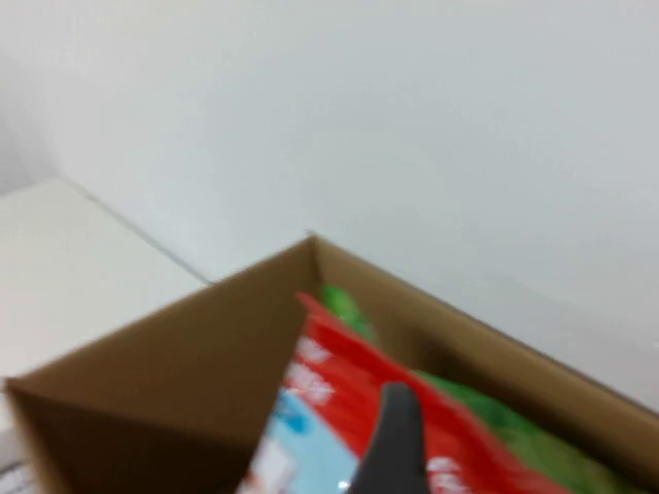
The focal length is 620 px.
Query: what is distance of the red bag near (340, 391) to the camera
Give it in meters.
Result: About 0.210 meters.
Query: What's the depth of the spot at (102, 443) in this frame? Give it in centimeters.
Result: The spot at (102, 443) sits about 36.9 centimeters away.
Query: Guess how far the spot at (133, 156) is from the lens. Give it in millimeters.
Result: Roughly 651 millimeters.
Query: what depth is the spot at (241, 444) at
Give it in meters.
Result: Around 0.427 meters.
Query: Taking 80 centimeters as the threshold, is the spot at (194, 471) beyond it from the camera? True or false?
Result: false
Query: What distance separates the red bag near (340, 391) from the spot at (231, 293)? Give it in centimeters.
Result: About 19.5 centimeters apart.
